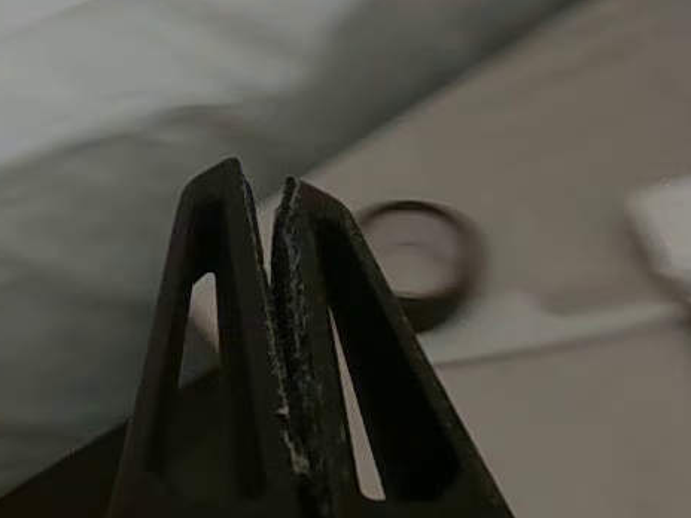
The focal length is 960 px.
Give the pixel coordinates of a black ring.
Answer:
(419,262)

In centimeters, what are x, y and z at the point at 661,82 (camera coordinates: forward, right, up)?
(48.1, 14.6, 8.3)

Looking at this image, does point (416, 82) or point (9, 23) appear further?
point (416, 82)

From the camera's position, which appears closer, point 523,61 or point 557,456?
point 557,456

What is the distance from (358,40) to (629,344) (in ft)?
0.62

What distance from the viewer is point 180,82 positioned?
42.4 centimetres

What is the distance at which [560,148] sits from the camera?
1.506 feet

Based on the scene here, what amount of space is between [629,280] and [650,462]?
7.9 cm

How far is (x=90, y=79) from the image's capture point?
403 millimetres

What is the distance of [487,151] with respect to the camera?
1.505 feet

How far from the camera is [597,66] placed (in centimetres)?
48.9

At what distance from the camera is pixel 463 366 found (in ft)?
1.30

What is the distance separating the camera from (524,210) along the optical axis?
43.9 cm

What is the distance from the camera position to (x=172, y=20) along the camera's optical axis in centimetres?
42.6

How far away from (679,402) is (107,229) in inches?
9.59

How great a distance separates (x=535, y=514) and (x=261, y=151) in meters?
0.21

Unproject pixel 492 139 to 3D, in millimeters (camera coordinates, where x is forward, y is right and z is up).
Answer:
(464, 66, 56)

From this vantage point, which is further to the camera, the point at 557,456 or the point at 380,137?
the point at 380,137
